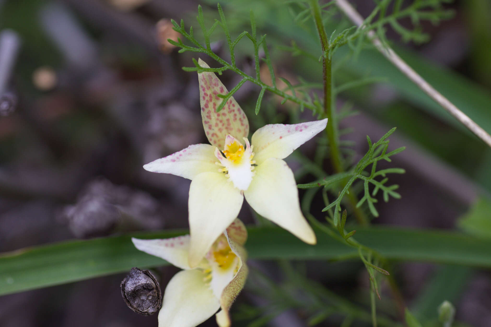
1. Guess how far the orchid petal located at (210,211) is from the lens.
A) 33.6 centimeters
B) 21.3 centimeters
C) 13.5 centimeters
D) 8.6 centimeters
D) 8.6 centimeters
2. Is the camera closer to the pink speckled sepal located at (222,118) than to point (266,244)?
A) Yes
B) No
A) Yes
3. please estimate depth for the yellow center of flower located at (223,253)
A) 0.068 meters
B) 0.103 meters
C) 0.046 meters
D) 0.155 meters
B) 0.103 meters
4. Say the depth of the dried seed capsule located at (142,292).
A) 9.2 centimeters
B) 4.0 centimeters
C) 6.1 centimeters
A) 9.2 centimeters
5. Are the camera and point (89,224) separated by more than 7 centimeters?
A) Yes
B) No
A) Yes
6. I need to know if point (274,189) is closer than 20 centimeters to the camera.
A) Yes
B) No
A) Yes
